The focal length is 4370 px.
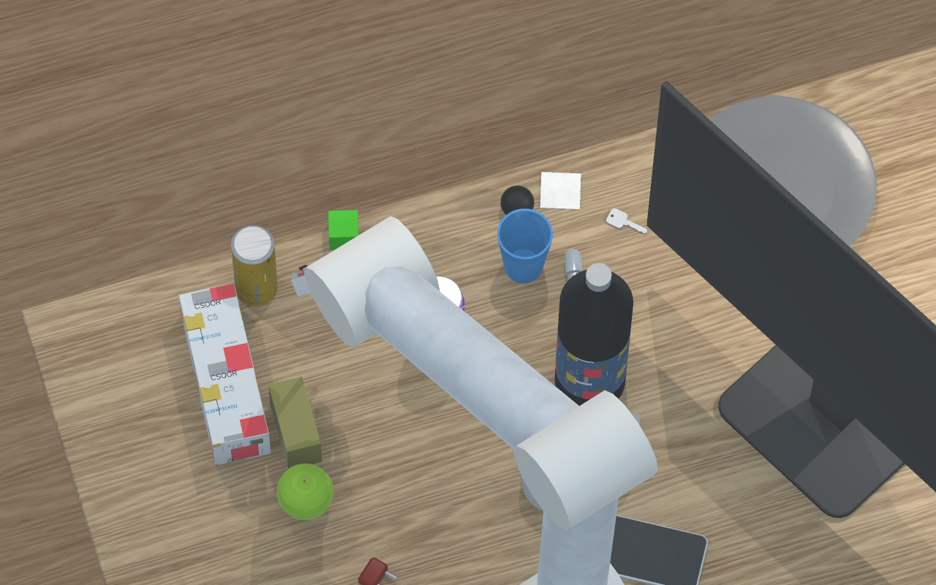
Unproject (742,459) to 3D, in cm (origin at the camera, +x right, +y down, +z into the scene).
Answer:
(33.8, 20.5, 537.1)

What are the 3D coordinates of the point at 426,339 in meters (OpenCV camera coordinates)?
(-0.046, 0.052, 4.850)

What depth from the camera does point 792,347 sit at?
5284 millimetres

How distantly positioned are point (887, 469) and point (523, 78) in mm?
1182

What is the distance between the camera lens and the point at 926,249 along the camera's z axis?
5.49m

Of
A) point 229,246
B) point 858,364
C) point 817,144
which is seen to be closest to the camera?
point 858,364

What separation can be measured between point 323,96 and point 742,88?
0.61 meters

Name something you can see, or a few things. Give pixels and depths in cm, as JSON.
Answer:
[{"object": "box", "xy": [224, 374], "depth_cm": 534.1}, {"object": "bottle", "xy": [593, 334], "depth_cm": 518.4}]

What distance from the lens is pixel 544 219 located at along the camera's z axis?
5.40 meters

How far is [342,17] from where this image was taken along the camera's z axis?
6360 mm

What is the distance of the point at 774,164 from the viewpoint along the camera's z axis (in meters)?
5.54

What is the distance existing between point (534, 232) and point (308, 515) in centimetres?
46.5

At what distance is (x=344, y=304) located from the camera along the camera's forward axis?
4.93 metres

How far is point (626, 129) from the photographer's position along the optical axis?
20.629ft

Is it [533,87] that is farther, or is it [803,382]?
[533,87]

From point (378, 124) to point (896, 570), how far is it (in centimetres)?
130.7

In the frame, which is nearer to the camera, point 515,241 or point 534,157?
point 515,241

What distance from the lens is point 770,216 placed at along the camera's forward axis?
16.581ft
